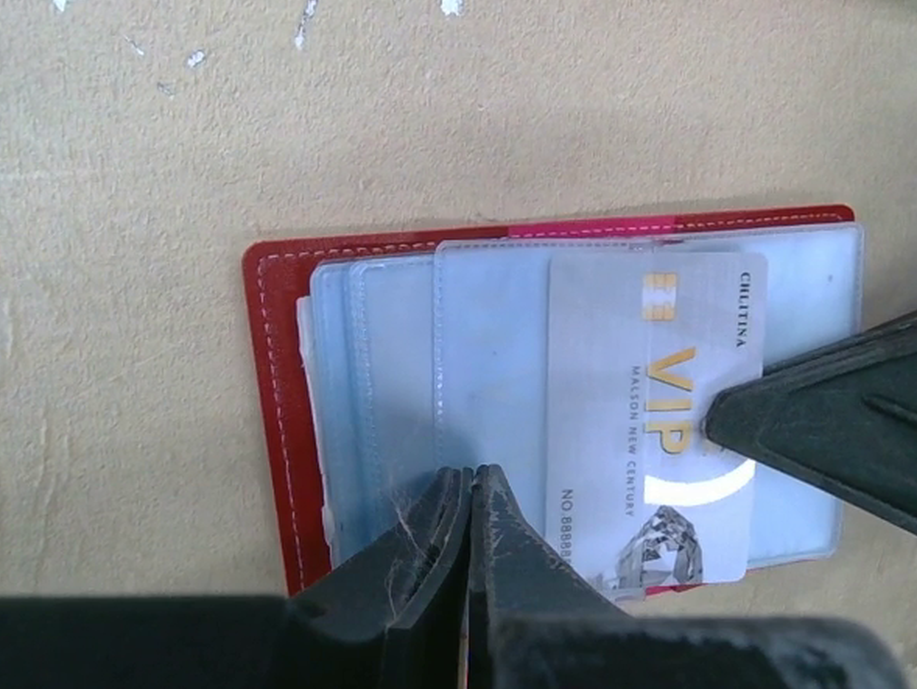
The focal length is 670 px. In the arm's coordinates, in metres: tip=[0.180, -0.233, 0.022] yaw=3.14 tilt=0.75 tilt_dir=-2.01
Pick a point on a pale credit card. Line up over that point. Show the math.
Pale credit card: at (654, 314)
Where the gripper would land: (451, 461)
Error right in the picture ≈ 0.044 m
Error up in the picture ≈ 0.036 m
Picture right, in the arm's axes = (cos(yaw), sin(yaw)) = (cos(3.14), sin(3.14)) = (-1.000, 0.002)
Picture up, in the arm's axes = (-sin(yaw), cos(yaw)) = (-0.002, -1.000)
Move = error right × picture right + error up × picture up = 0.044 × (-1.000, 0.002) + 0.036 × (-0.002, -1.000) = (-0.044, -0.036) m
Target = tip + move = (0.180, -0.233) + (-0.044, -0.036) = (0.136, -0.269) m
Distance to move = √((-0.044)² + (-0.036)²) = 0.057 m
Lined up already (within 0.02 m)? 0.057 ≥ 0.02, so no
